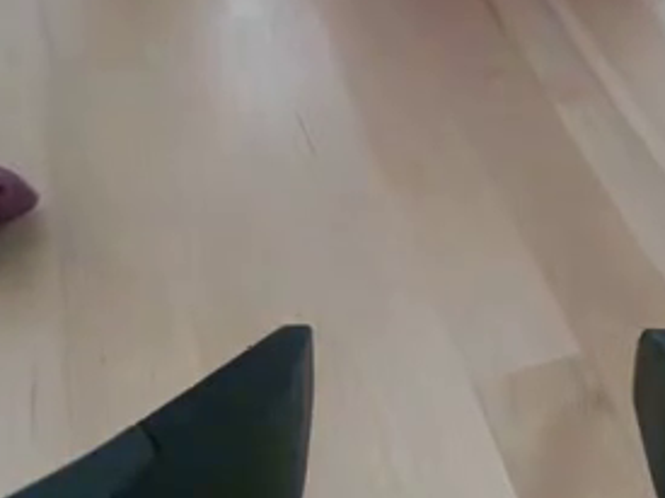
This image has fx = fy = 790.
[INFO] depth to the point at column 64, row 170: 35.4 cm
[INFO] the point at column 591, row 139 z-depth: 36.8 cm
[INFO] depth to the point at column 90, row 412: 28.4 cm
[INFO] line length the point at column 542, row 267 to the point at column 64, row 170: 21.0 cm
